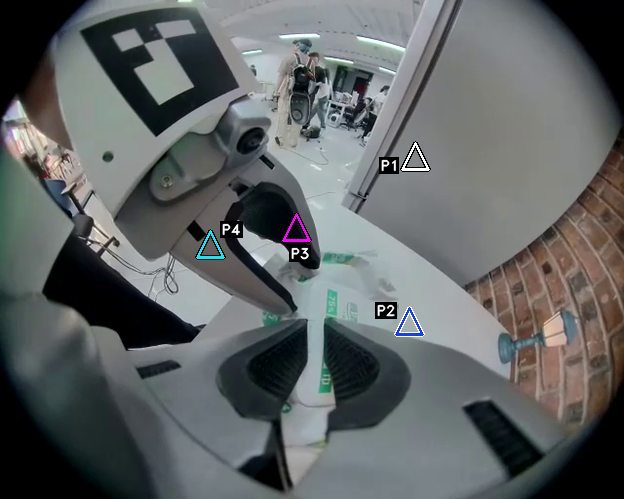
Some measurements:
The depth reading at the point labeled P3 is 13.6 centimeters.
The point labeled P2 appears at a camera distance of 16.6 centimeters.
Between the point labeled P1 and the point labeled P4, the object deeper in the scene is the point labeled P1.
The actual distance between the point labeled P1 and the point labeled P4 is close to 40.6 centimeters.
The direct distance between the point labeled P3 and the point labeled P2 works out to 18.7 centimeters.
